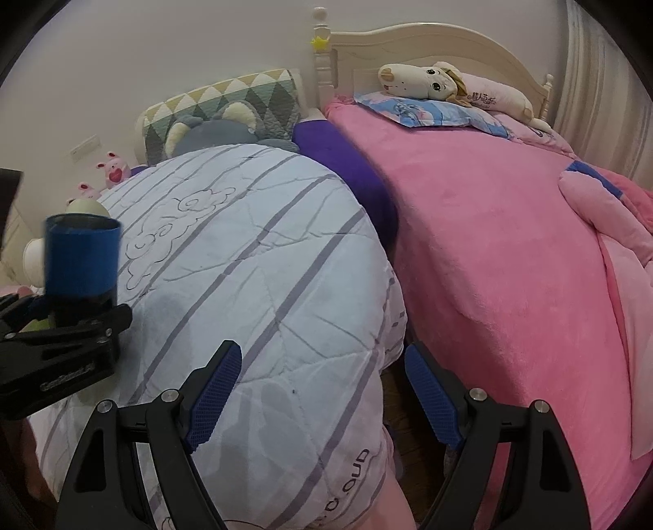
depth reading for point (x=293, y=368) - 13.6 cm
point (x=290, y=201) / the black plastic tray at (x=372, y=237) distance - black plastic tray not visible
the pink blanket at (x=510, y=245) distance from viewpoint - 38.9 cm
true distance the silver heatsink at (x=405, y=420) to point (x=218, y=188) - not visible
